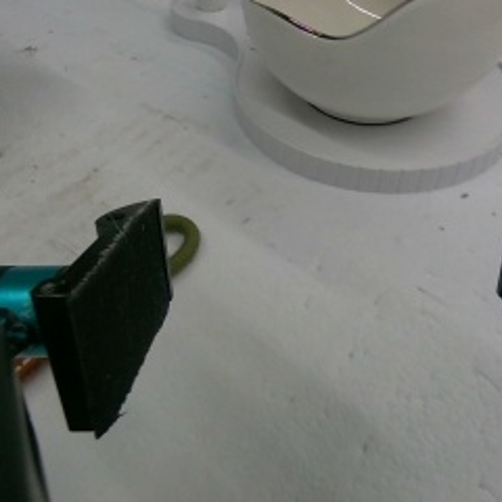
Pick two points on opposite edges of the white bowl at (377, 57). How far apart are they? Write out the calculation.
Physical size ≈ 10.6 cm
Opposite edges: (264, 61), (496, 61)
Apparent size = 496 - 264 = 232 px
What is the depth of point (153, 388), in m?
0.161
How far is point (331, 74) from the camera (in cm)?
19.5
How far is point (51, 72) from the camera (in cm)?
29.1
